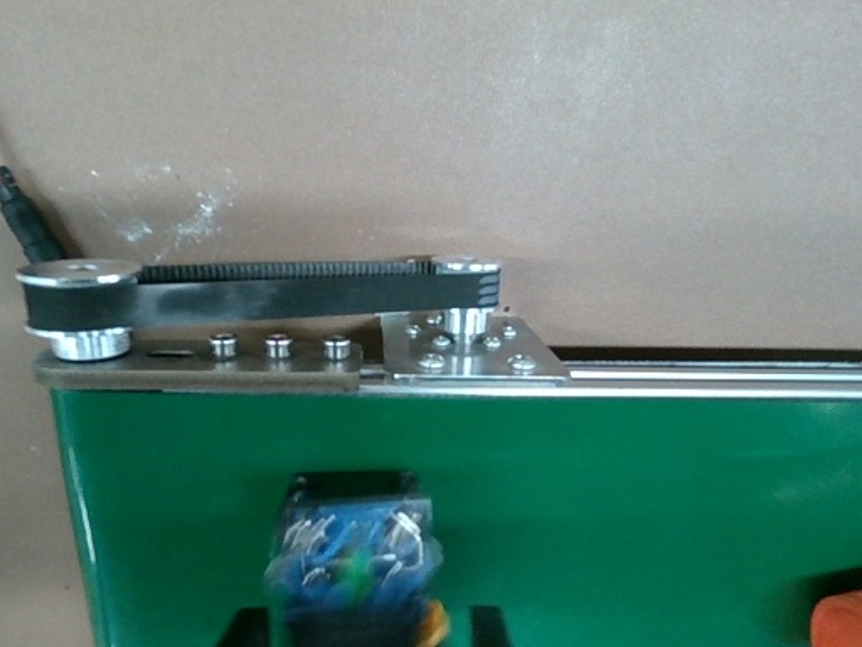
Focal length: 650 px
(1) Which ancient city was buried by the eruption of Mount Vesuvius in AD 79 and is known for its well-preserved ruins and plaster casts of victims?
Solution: Pompeii
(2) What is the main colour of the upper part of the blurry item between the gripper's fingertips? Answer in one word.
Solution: Blue
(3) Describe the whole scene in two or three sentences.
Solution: A green conveyor-like surface with a metal rail along its edge sits against a plain brownish background. At the upper left, a black toothed belt runs around two silver pulleys mounted on metal plates. A blurry blue and black item is near the bottom between two dark fingertips, and part of an orange-red object shows at the right edge.
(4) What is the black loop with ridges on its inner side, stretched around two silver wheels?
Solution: A toothed drive belt
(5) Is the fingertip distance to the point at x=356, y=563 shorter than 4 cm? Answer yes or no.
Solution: Yes.
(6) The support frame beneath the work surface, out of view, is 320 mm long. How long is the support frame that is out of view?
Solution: The support frame is 320 mm long.
